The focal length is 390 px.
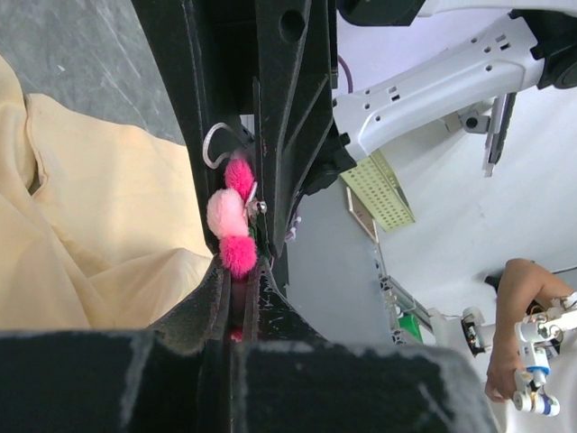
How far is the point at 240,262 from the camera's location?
12.3 centimetres

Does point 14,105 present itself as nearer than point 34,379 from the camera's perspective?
No

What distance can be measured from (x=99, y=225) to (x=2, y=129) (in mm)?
93

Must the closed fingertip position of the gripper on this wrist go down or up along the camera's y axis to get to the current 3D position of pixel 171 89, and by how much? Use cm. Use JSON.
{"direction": "up", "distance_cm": 6.3}

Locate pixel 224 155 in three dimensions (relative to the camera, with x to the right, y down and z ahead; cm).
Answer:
(-2.5, -2.4, 15.1)

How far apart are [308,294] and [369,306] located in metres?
0.238

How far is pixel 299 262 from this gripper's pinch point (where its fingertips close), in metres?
0.424

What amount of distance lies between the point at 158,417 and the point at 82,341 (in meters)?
0.013

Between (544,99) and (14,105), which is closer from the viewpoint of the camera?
(14,105)

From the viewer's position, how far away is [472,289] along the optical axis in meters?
2.169

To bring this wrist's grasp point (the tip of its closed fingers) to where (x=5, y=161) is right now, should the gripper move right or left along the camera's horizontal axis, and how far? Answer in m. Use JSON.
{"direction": "left", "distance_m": 0.163}

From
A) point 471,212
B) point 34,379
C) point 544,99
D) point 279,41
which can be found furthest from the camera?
point 471,212

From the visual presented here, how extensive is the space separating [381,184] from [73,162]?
0.738 metres

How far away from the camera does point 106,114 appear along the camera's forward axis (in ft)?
1.160

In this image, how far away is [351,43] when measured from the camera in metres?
0.687

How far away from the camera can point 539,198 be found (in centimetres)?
152.9

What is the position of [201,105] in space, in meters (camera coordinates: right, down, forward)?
(-0.031, -0.039, 0.135)

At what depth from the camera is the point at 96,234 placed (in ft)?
0.949

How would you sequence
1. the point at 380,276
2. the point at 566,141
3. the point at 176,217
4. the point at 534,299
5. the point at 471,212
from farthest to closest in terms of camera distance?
the point at 471,212
the point at 566,141
the point at 534,299
the point at 380,276
the point at 176,217

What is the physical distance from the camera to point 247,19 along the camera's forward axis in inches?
5.93

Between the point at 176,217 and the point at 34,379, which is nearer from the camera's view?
the point at 34,379

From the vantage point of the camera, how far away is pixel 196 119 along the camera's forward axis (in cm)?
13.5

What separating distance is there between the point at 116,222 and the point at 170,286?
0.287 feet

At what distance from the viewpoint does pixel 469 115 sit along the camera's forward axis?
0.865 metres

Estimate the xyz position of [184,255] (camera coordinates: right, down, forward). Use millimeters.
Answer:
(-77, 29, 281)

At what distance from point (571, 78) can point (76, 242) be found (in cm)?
45.4

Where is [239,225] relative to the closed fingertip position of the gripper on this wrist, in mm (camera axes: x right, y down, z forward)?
(-1, -15, -16)
